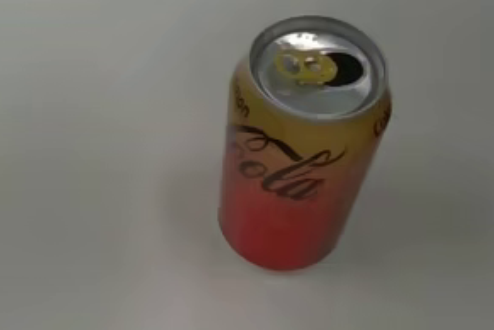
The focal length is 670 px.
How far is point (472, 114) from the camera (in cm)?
40.0
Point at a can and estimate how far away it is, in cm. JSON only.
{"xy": [304, 118], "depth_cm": 24.9}
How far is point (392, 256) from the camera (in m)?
0.352
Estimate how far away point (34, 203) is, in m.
0.370
